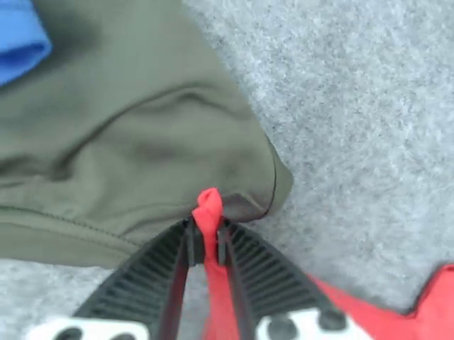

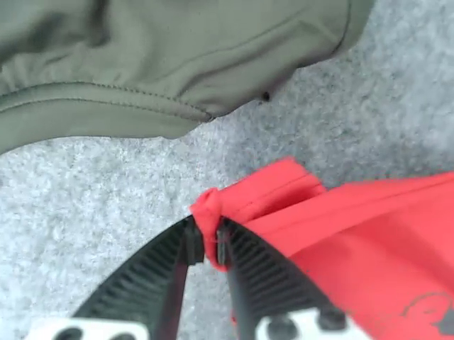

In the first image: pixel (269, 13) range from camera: 0.173 m
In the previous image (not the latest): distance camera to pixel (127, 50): 0.150 m
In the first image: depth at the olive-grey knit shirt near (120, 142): 0.159 m
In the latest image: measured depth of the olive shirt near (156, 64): 0.145 m
